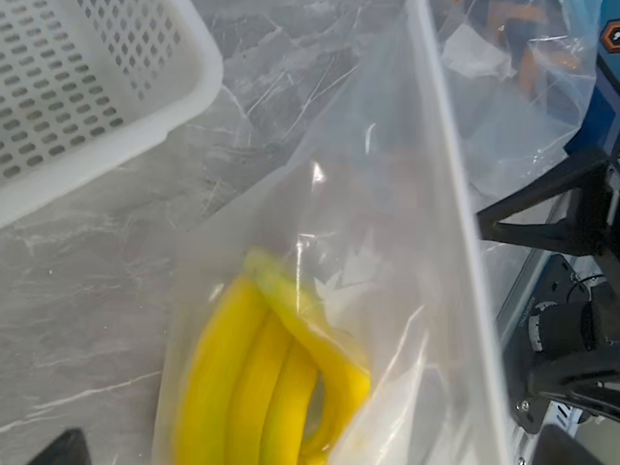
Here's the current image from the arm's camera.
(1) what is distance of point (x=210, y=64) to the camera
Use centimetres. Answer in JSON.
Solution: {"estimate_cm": 29}
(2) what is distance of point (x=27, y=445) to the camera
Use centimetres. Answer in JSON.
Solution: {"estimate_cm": 30}
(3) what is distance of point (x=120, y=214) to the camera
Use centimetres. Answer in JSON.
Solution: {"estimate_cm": 35}
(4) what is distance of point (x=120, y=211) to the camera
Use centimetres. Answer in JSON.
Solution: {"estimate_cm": 35}
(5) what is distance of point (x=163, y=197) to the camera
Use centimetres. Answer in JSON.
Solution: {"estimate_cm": 37}
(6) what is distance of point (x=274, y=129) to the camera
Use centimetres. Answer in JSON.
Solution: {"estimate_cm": 43}
